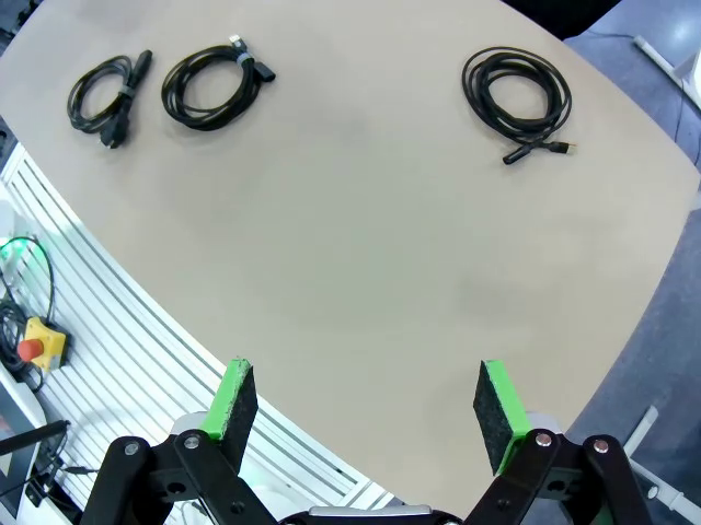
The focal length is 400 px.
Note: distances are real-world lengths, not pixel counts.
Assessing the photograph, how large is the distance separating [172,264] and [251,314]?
4.61 inches

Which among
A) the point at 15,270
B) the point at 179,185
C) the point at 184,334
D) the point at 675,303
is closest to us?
the point at 179,185

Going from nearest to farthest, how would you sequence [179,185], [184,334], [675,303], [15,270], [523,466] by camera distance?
[523,466] < [179,185] < [184,334] < [15,270] < [675,303]

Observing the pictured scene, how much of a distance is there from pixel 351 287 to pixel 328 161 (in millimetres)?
143

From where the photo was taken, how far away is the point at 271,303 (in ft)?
1.414

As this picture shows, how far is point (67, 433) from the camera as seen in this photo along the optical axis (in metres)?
0.595

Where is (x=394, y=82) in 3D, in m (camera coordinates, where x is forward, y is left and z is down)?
(0.437, -0.051, -0.224)

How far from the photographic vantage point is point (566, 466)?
8.8cm

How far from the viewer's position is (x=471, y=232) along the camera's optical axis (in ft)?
1.379

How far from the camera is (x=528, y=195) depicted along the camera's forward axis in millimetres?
418

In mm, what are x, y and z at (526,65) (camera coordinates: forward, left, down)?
(419, -218, -257)

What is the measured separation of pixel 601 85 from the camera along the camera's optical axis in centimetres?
41.8

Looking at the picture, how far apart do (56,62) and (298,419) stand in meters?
0.703

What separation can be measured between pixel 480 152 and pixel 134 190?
428 mm

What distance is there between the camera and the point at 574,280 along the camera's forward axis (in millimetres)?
408

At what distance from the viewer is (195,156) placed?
0.449m

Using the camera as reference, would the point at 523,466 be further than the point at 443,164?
No

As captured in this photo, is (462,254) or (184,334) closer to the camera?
(462,254)

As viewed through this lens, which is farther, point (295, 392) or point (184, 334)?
point (184, 334)

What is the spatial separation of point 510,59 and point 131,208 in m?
0.514

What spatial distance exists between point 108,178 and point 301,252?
29.2 centimetres

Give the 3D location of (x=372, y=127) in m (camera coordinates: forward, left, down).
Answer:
(0.435, -0.024, -0.163)

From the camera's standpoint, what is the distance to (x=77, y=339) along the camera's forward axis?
1.981ft
